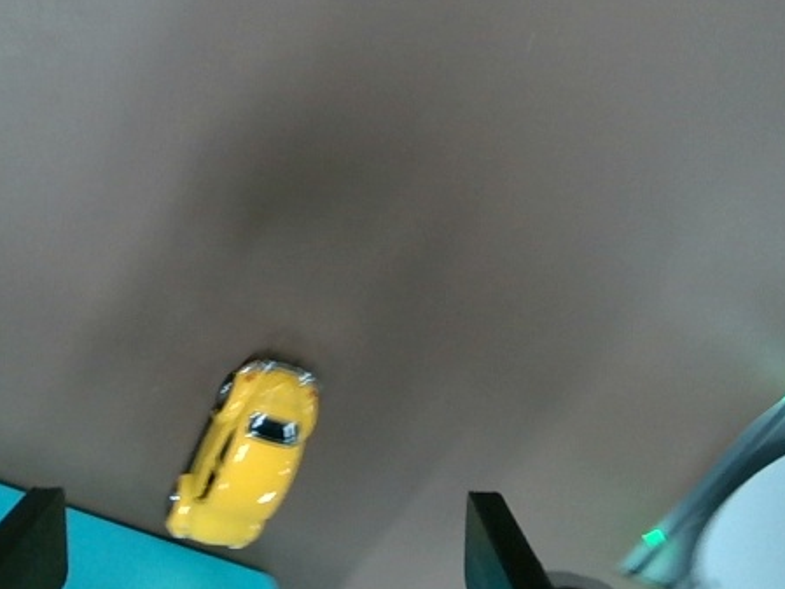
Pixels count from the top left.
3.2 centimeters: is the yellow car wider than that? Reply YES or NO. YES
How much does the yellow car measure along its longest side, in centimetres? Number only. 9.9
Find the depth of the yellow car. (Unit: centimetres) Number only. 31.4
